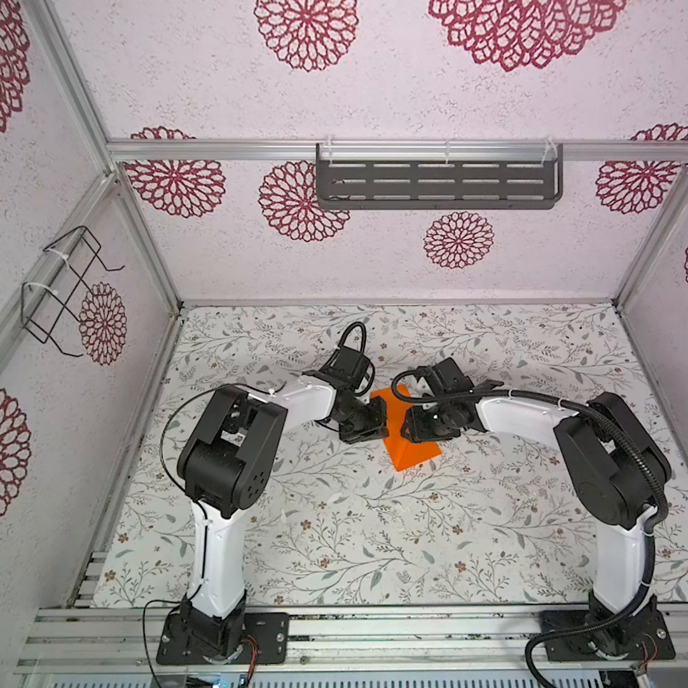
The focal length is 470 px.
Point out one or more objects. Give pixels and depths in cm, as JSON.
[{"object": "aluminium front rail frame", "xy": [100, 638], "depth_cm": 77.0}]
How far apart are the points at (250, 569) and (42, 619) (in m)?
0.345
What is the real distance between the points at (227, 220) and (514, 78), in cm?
66.9
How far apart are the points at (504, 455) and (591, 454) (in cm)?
44.3
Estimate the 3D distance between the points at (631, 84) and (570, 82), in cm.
11.3
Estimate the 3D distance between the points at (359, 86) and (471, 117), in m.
0.222
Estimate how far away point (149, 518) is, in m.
0.885
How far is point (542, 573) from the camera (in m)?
0.820
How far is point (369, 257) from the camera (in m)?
1.186
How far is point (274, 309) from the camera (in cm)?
122.5
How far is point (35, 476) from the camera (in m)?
0.776
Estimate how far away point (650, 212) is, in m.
1.085
